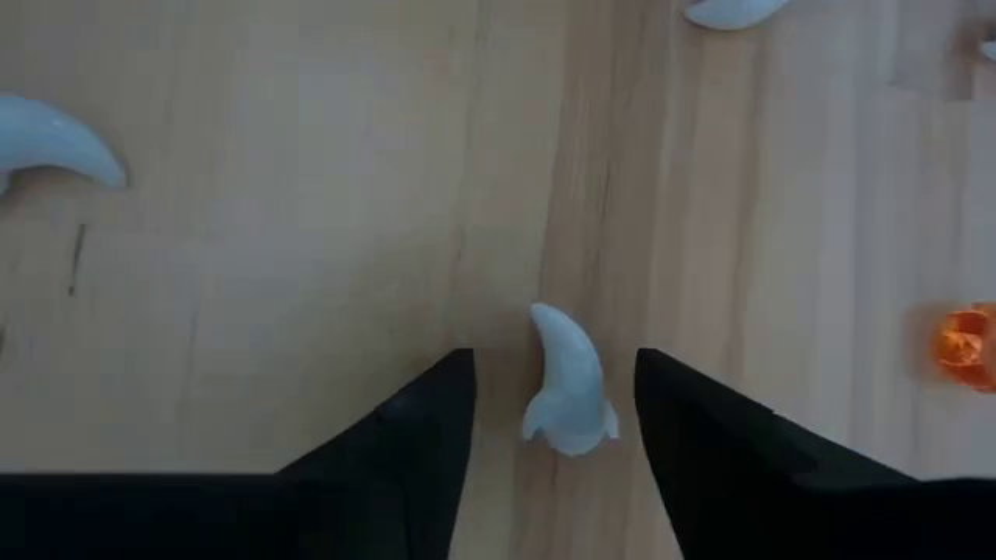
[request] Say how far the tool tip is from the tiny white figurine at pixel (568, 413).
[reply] 0.4 in.
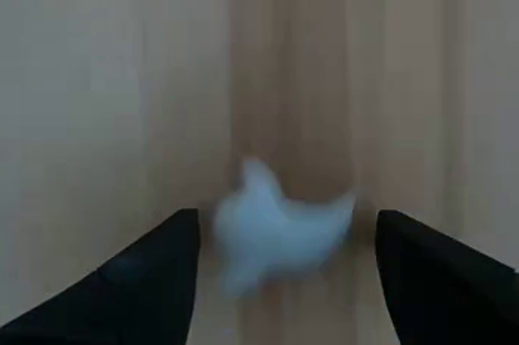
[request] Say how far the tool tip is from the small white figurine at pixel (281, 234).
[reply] 0.3 in.
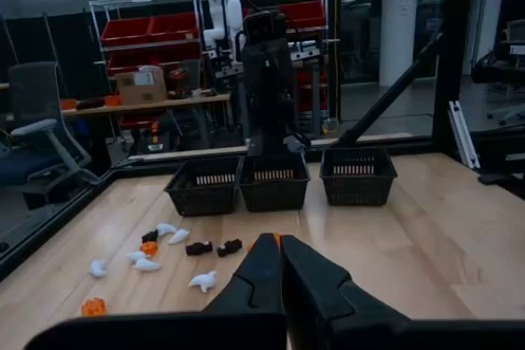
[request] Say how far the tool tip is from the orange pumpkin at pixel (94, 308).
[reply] 12.7 in.
